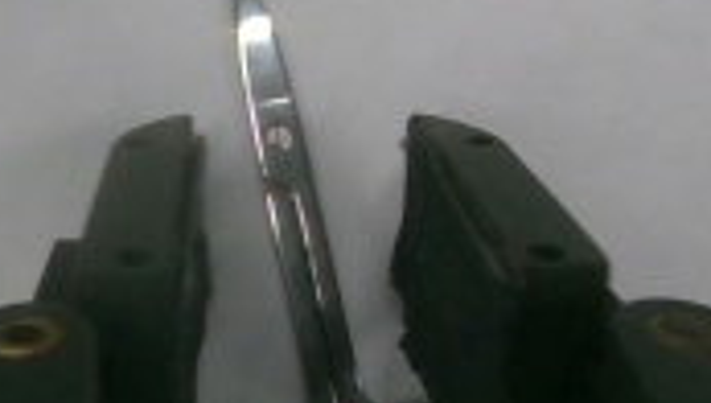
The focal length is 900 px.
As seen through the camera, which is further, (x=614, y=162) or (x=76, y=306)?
(x=614, y=162)

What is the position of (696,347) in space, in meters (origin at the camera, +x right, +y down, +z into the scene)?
(0.025, 0.011, 0.072)

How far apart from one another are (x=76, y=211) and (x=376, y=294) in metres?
0.04

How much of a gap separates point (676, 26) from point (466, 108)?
0.03 m

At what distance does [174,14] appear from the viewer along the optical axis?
0.379 ft

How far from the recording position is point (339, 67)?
120 mm

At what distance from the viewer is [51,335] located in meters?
0.07

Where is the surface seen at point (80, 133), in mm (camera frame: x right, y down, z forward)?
(-36, -9, 111)

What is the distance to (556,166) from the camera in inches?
4.90

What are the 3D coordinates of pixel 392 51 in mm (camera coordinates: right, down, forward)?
(5, -20, 122)

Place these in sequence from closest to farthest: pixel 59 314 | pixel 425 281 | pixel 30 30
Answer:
pixel 59 314 < pixel 425 281 < pixel 30 30

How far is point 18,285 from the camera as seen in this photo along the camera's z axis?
10.7cm

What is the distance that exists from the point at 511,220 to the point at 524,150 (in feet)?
0.15

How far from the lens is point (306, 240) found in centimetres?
11.5

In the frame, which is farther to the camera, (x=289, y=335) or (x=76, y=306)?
(x=289, y=335)

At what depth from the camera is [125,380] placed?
68 mm

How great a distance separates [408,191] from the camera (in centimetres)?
9.6

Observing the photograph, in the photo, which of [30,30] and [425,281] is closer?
[425,281]

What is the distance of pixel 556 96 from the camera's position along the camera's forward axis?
0.412ft

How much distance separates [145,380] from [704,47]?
0.10m

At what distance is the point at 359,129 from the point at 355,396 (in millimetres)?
34

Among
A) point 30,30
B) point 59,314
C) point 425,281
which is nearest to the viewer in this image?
point 59,314

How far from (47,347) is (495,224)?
38 millimetres
